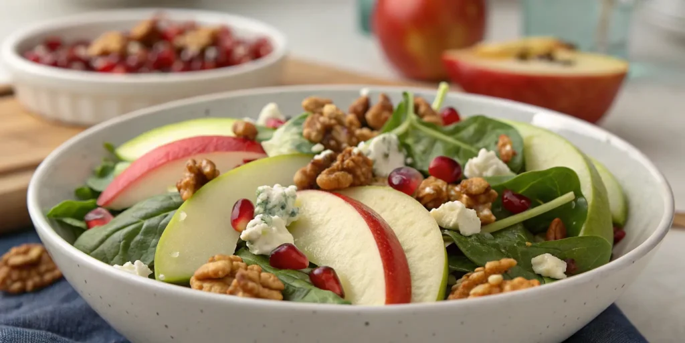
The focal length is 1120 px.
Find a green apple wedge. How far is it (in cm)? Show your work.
Location: (180, 134)
Edges: (114, 150), (272, 130)
Size in the image = sqrt((272 - 114)^2 + (150 - 130)^2) = 159 px
Real size: about 6.1 cm
Depth = focal length * real size / size in the image = 1120 * 6.1 / 159 = 43.0 cm
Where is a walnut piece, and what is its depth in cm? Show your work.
Location: (236, 279)
Edges: (195, 270), (284, 287)
Size in the image = sqrt((284 - 195)^2 + (287 - 270)^2) = 91 px
Real size: about 2.7 cm
Depth = focal length * real size / size in the image = 1120 * 2.7 / 91 = 33.2 cm
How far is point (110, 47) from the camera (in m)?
0.611
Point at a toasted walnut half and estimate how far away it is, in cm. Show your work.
Location: (196, 177)
Edges: (179, 193), (213, 162)
Size in the image = sqrt((213 - 179)^2 + (193 - 162)^2) = 46 px
Real size: about 1.5 cm
Depth = focal length * real size / size in the image = 1120 * 1.5 / 46 = 36.5 cm
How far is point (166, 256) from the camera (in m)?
0.351
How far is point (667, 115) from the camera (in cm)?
64.0
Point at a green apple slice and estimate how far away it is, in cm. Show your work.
Location: (215, 217)
Edges: (154, 273), (298, 153)
Size in the image = sqrt((298 - 154)^2 + (273 - 153)^2) = 187 px
Real size: about 6.0 cm
Depth = focal length * real size / size in the image = 1120 * 6.0 / 187 = 35.9 cm
